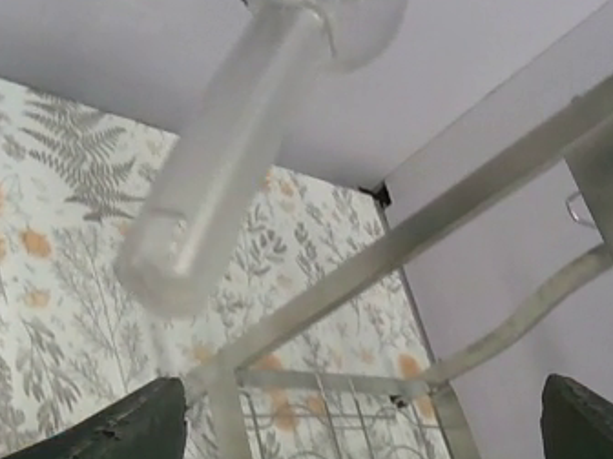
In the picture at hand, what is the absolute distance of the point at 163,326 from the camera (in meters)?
0.564

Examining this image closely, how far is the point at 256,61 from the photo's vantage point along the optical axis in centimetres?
23.1

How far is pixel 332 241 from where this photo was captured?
78.2 cm

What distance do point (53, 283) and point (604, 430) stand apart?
47.2cm

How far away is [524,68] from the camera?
797 millimetres

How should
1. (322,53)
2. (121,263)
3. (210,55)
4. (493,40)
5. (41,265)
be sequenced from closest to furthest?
(121,263), (322,53), (41,265), (210,55), (493,40)

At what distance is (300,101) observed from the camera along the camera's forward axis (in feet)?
0.786

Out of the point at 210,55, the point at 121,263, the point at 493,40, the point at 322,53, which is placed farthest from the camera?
the point at 493,40

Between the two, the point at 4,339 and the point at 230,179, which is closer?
the point at 230,179

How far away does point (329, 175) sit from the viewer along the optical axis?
0.893m

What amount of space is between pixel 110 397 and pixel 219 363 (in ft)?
0.261

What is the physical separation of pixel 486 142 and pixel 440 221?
46.2 cm

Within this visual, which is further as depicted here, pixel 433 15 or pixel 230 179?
pixel 433 15

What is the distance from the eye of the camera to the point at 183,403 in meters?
0.152

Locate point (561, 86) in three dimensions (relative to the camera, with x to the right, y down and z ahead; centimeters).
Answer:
(27.1, -15.2, 75.7)

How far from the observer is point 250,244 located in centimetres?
68.9

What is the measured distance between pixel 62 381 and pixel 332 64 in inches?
12.74

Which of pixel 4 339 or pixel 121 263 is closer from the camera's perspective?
pixel 121 263

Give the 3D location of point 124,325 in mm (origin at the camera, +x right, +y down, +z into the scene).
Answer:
(-134, 72, 542)

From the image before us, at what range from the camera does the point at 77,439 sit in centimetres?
10.7

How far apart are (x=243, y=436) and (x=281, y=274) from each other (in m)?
0.253

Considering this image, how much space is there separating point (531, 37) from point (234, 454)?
1.777ft

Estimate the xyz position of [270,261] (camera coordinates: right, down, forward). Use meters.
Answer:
(-0.033, 0.032, 0.694)
